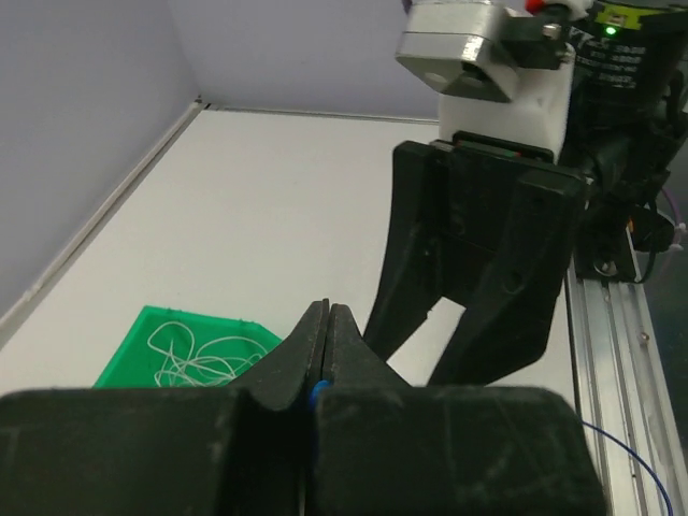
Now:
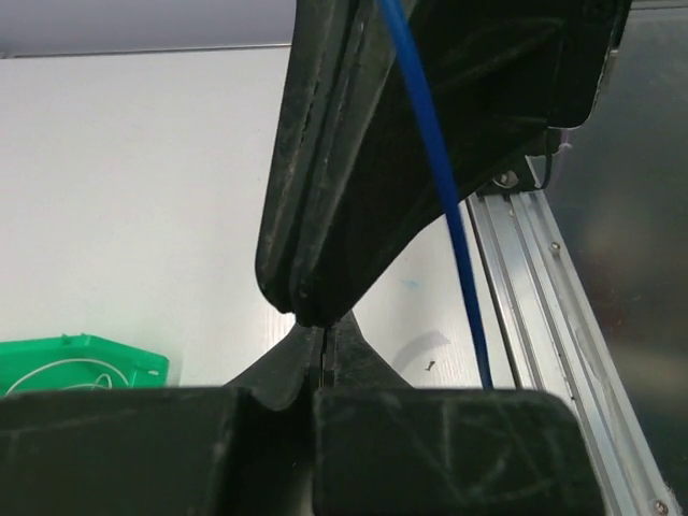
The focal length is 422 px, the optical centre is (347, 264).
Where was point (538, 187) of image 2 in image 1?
[637, 281]
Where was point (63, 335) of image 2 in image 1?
[240, 320]
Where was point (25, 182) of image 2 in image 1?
[218, 203]
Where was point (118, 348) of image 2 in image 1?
[272, 337]
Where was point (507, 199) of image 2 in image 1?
[605, 285]
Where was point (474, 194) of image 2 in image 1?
[574, 274]
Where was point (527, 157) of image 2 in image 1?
[633, 251]
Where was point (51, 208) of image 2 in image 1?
[232, 225]
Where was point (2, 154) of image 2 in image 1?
[206, 180]
